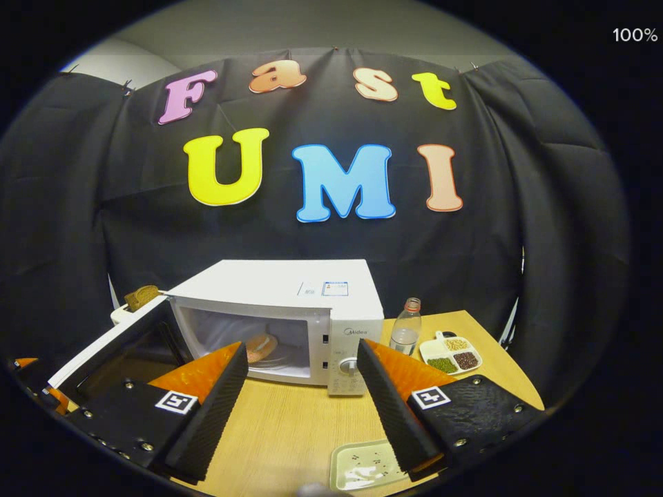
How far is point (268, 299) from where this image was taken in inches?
13.83

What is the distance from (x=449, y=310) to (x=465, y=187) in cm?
57.4

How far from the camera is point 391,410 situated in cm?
7.3

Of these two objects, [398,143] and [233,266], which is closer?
[233,266]

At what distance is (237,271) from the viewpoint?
50.1 centimetres

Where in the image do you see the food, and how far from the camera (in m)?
(262, 346), 0.454 m

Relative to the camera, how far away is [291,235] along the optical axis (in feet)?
2.425

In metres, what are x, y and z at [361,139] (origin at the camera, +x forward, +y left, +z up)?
(0.694, -0.120, 0.438)

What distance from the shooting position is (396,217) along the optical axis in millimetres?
754

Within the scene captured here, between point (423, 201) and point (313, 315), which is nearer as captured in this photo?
point (313, 315)

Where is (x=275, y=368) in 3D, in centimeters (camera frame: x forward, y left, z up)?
(39.9, 11.0, -29.4)

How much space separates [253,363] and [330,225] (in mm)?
533

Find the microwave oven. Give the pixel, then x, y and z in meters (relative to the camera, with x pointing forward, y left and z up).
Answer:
(284, 290), at (0.392, 0.086, -0.087)

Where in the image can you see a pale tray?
(363, 466)

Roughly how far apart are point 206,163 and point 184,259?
1.399 ft

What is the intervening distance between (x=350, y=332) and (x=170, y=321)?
1.105ft

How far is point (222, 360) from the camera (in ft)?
0.341

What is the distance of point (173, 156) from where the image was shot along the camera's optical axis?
619 millimetres

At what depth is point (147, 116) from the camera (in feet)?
1.727

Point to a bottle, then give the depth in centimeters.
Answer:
[406, 331], 40.2 centimeters

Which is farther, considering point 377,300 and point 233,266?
point 233,266
